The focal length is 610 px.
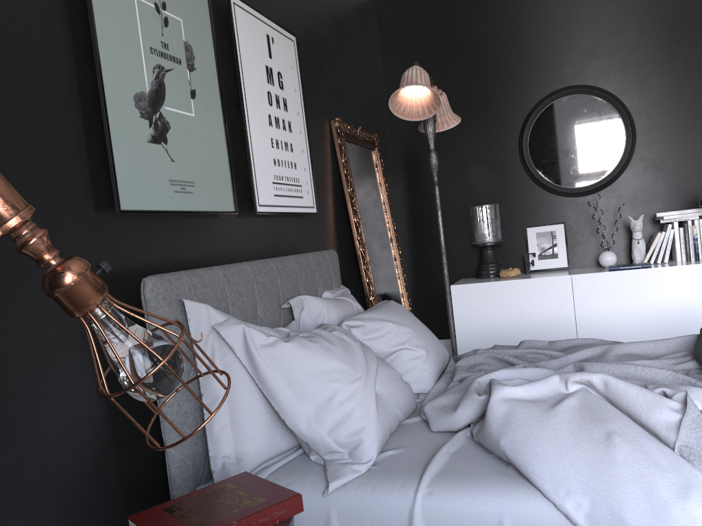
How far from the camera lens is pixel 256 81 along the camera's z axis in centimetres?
310

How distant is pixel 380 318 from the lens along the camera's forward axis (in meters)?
2.87

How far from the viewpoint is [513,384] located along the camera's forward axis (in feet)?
7.10

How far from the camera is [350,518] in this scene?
73.5 inches

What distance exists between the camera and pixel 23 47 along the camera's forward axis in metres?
1.81

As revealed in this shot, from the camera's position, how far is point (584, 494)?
1.64 m

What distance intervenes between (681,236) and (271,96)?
3.31 meters

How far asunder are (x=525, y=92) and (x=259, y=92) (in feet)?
9.66

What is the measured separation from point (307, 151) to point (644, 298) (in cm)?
270

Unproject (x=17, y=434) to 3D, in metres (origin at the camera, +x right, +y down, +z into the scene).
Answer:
(-0.91, 0.44, 1.67)

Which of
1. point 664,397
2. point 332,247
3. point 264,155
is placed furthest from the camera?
point 332,247

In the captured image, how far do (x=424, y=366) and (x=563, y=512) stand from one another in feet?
3.95

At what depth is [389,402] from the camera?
222cm

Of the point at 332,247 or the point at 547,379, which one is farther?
the point at 332,247

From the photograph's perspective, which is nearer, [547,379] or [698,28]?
[547,379]

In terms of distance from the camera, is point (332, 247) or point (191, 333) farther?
point (332, 247)

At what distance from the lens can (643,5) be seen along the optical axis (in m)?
4.86

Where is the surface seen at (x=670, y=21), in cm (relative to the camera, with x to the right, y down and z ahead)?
(253, -201, 481)

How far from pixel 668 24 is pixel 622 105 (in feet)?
2.29

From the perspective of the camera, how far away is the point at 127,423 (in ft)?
6.79

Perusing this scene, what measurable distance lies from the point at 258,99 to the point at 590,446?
2.26 metres

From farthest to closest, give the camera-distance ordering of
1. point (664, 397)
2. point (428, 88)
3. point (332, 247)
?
point (332, 247), point (428, 88), point (664, 397)

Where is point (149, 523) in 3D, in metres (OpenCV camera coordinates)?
(-0.48, 0.60, 1.46)
